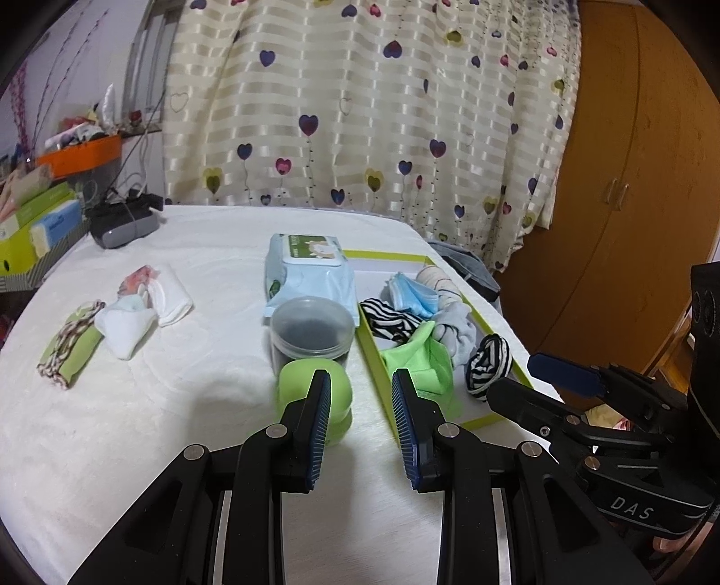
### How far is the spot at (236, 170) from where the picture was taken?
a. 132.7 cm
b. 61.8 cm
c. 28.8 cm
b. 61.8 cm

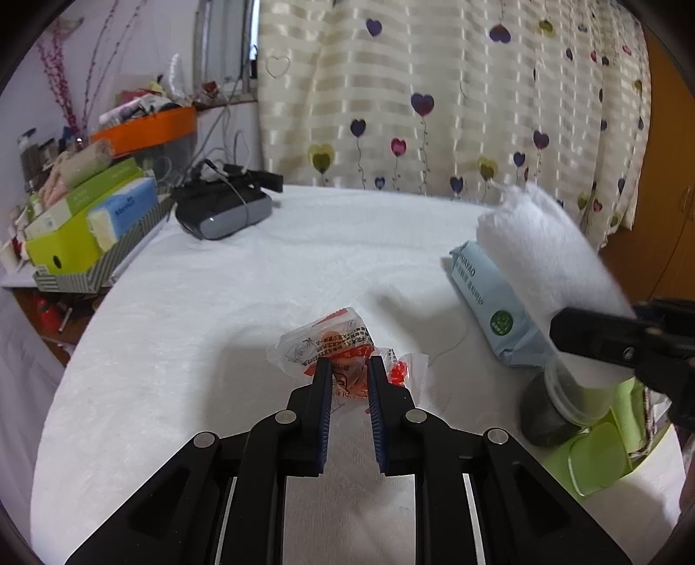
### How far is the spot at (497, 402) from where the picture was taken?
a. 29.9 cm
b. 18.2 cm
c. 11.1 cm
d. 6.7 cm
b. 18.2 cm

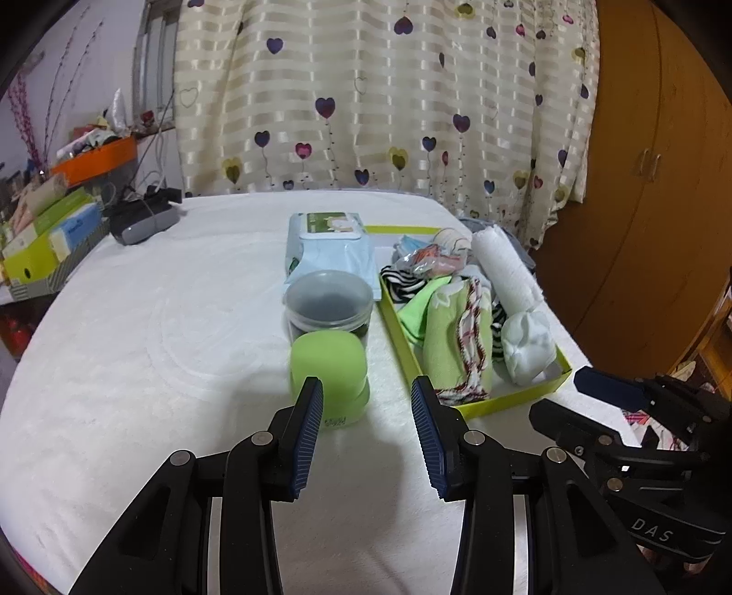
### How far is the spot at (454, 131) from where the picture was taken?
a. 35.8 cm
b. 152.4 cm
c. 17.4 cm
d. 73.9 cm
d. 73.9 cm

